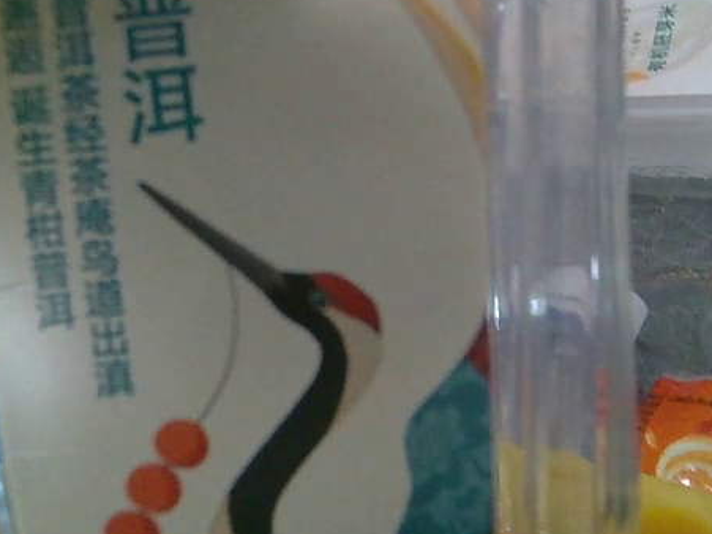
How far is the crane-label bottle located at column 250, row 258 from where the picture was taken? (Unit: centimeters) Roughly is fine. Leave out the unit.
5

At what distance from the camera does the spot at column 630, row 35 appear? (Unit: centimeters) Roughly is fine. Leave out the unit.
25

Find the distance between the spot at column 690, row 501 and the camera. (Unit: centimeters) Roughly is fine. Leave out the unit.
7

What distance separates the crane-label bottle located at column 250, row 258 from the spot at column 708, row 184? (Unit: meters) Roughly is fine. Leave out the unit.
0.25

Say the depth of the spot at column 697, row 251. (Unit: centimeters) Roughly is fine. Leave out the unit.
25

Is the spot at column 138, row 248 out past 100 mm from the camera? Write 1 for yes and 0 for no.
0

